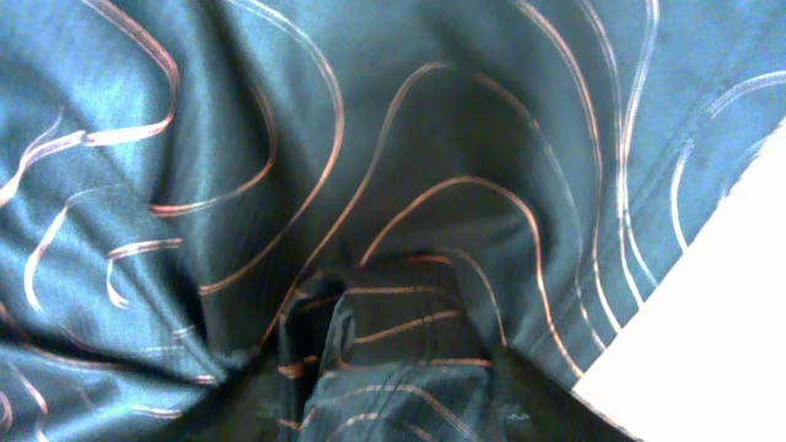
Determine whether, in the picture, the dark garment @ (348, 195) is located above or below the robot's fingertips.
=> above
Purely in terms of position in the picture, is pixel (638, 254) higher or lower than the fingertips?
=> higher
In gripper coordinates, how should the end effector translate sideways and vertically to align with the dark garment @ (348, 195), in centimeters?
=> left: 1.0 cm, up: 3.5 cm
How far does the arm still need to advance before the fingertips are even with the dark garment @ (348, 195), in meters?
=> 0.022 m
